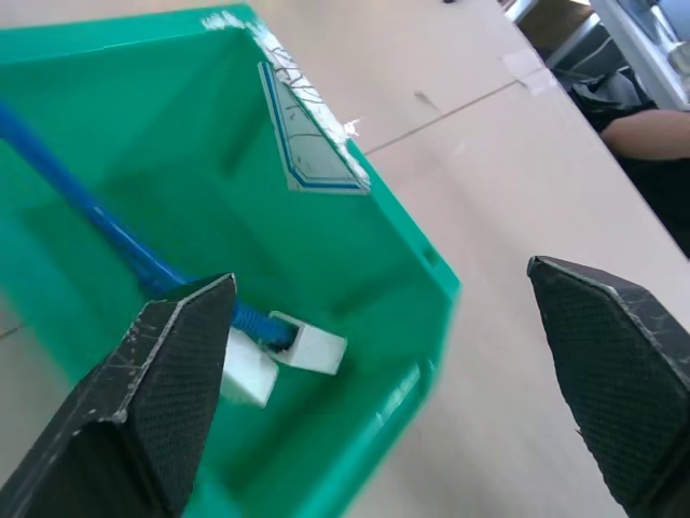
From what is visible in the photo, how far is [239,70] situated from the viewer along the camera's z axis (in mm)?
181

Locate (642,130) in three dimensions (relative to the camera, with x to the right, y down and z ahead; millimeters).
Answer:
(601, -262, 856)

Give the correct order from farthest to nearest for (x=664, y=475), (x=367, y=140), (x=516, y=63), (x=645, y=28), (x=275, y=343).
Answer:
(x=645, y=28), (x=516, y=63), (x=367, y=140), (x=275, y=343), (x=664, y=475)

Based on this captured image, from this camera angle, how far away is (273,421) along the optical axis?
0.600 feet

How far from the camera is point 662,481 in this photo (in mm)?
61

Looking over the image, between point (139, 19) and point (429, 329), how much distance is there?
164mm

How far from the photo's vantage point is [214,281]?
0.090 meters

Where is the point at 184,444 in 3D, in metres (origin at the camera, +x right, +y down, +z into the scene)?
(-0.027, 0.031, 0.070)

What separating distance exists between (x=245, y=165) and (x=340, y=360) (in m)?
0.105

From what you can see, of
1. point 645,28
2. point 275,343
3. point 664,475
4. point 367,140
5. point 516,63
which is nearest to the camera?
point 664,475

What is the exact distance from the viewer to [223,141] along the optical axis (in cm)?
20.3

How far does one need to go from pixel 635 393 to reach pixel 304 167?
15.2cm

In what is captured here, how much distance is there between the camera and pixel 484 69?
45.5 centimetres

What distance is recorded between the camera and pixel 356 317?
207 millimetres

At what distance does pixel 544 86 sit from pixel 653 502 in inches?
22.10

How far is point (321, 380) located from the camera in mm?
204

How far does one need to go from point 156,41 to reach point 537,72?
0.512m

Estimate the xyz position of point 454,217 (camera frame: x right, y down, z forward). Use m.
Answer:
(0.080, -0.031, 0.316)

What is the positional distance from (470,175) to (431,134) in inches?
1.83

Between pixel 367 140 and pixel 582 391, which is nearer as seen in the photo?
pixel 582 391

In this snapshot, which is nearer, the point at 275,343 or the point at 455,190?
the point at 275,343

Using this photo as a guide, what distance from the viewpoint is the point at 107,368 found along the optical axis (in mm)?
61

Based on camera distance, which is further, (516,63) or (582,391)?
(516,63)
